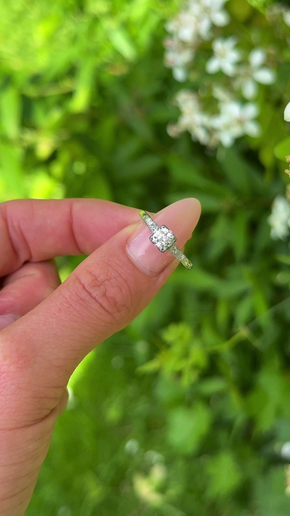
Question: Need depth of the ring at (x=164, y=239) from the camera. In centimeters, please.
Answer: 12.4 centimeters

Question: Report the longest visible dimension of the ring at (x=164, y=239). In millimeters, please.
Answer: 19 millimeters

